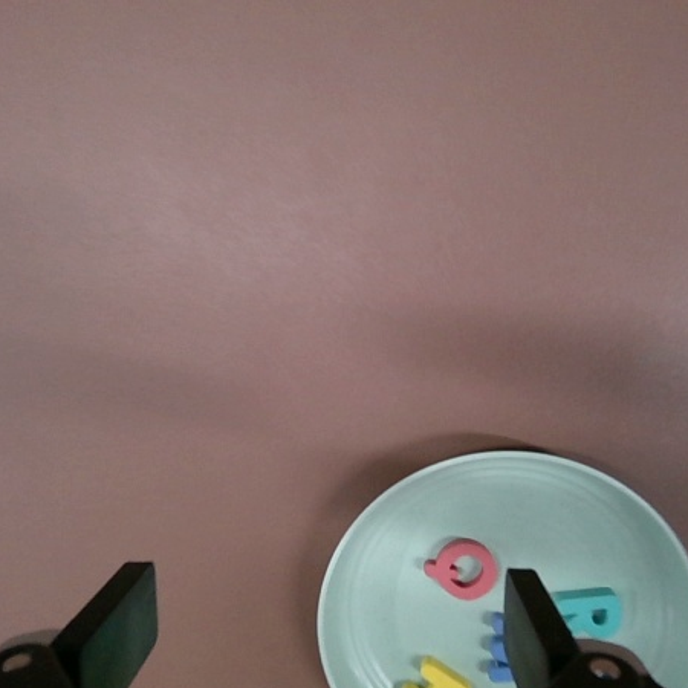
### How far must the fingertips go to be at the mint green plate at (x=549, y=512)?
[a] 320 mm [b] 191 mm
b

